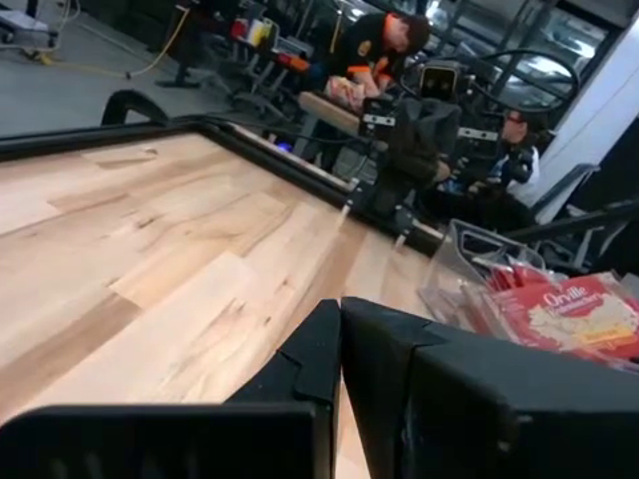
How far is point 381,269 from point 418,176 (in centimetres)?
14.3

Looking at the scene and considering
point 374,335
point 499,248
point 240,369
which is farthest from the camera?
point 499,248

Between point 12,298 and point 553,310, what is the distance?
20.37 inches

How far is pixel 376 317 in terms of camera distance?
0.086m

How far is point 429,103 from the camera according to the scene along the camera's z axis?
60.6 cm

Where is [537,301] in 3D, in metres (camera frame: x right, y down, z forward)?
(0.245, 0.070, 0.495)

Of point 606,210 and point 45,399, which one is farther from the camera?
point 606,210

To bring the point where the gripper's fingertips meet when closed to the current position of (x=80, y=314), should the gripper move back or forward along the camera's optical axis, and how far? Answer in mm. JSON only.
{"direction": "forward", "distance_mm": 208}

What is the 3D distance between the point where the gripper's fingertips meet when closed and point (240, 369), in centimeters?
25.9

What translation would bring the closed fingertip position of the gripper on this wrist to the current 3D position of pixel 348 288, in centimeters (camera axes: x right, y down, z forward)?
(3.1, 4.1, 43.2)

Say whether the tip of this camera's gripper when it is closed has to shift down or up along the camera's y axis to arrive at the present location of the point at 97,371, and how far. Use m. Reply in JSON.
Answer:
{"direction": "down", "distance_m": 0.071}

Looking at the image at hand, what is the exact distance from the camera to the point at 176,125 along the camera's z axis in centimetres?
76.3

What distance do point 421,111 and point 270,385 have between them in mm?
586

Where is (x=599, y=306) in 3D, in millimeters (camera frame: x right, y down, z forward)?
(303, 73, 478)

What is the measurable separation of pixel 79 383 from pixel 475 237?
0.511 meters

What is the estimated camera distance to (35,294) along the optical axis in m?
0.311

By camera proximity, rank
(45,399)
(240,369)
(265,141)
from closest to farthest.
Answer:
(45,399) < (240,369) < (265,141)

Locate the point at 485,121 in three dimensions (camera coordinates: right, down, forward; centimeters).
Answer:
(24.0, -17.1, 63.7)

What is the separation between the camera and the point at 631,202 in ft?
2.279

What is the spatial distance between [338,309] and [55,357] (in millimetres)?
266

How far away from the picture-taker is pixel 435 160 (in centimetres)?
58.8

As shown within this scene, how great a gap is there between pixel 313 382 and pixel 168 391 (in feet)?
0.877

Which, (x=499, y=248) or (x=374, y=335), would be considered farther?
(x=499, y=248)

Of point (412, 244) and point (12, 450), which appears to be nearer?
point (12, 450)

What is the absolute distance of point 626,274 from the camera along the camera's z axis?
70.8 centimetres

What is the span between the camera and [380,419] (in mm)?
64

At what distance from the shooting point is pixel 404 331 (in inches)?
2.86
